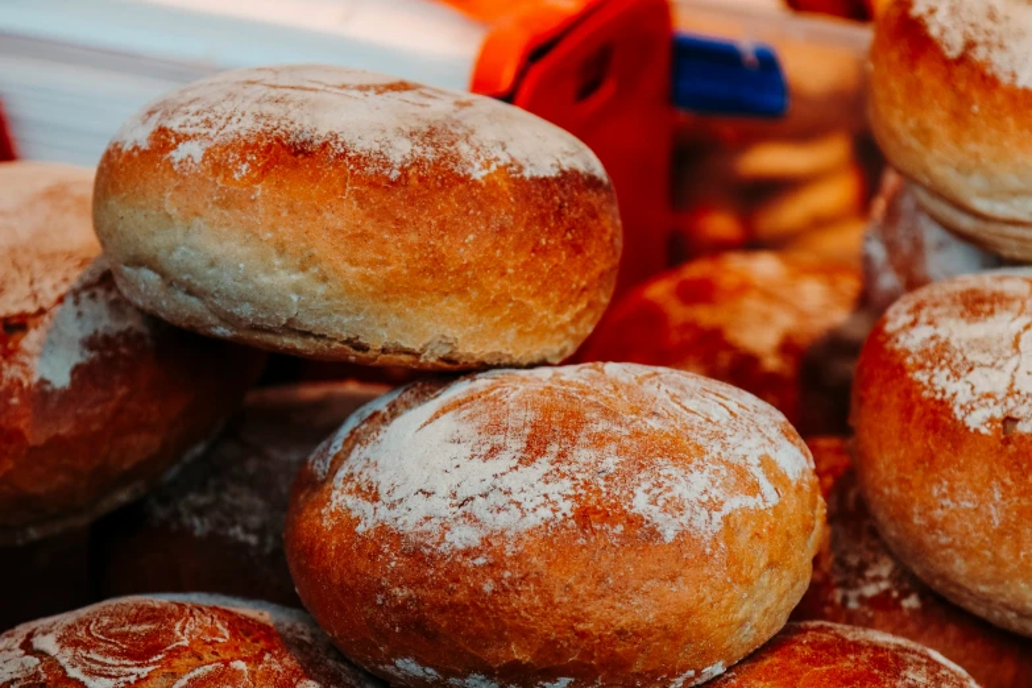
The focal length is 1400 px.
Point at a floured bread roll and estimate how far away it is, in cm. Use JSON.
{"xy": [558, 530], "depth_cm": 50.7}
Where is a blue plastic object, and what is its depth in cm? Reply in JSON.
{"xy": [728, 78], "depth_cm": 96.5}
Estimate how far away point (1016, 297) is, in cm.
61.4
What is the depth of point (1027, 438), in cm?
56.2
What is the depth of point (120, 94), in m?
0.746
